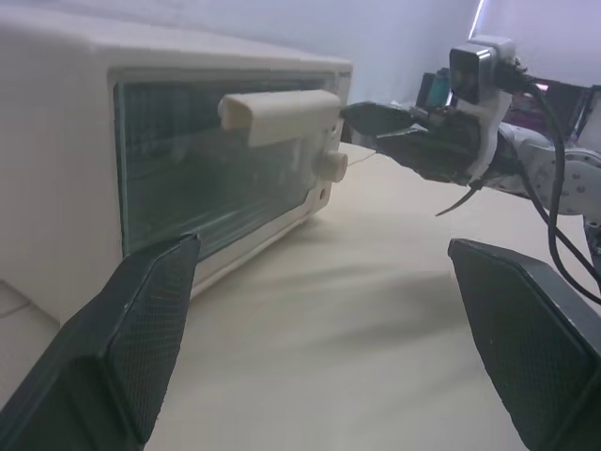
**Find the depth of pixel (361, 279). Measure in centimeters. A rough figure will do. Return JSON.**
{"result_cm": 35}

**Tell me the distance from the viewpoint to pixel (600, 184). Measure in centimeters. A rough figure will do. Return JSON.**
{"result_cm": 30}

**Let me know the depth of pixel (37, 344). Measure in centimeters. A rough figure will do. Return JSON.**
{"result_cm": 23}

**Okay, pixel (507, 161) versus pixel (21, 328): which one's closer to the camera? Return JSON.**
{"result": "pixel (21, 328)"}

**does the camera sit more than 20 cm from pixel (483, 84)
Return JSON.**
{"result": true}

**What distance is pixel (465, 251) from the camera at in centimeters? A rough figure will do. Return JSON.**
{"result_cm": 9}

